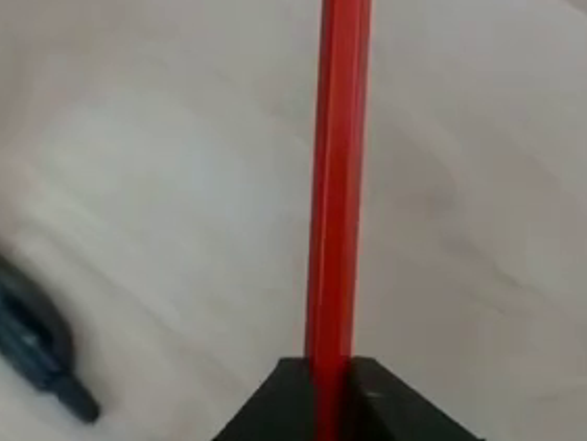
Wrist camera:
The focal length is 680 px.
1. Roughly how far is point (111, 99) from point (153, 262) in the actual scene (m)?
about 0.035 m
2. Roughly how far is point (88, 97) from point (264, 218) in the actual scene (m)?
about 0.045 m
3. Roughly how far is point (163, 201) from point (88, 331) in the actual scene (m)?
about 0.031 m
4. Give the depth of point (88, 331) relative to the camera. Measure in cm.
about 13.7 cm
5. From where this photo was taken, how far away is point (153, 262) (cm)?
about 13.6 cm
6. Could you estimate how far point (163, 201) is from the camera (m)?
about 0.136 m
